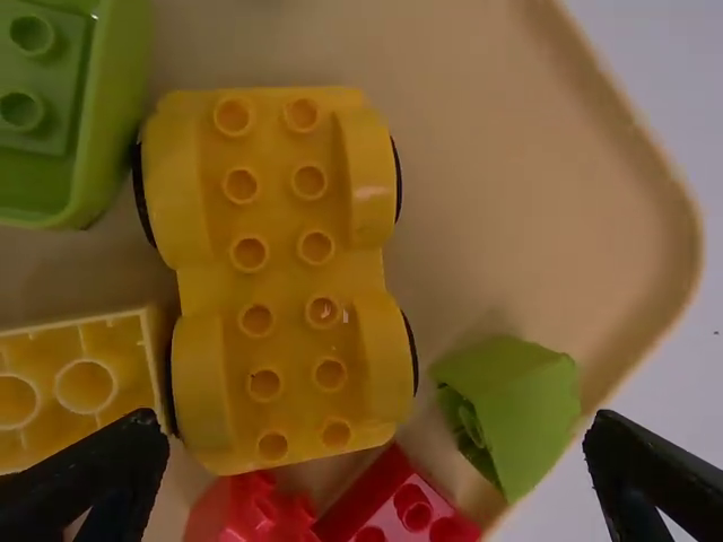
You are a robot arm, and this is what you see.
> Which way would a fan aimed from the green hollow block near (508,395) at the pink-red block near (242,508) push the air, right or left as seen by the camera?
left
> Tap the pink-red block near (242,508) on its right side, camera view. Does the pink-red block near (242,508) end up farther or closer, relative to the green hollow block near (508,395)?
farther
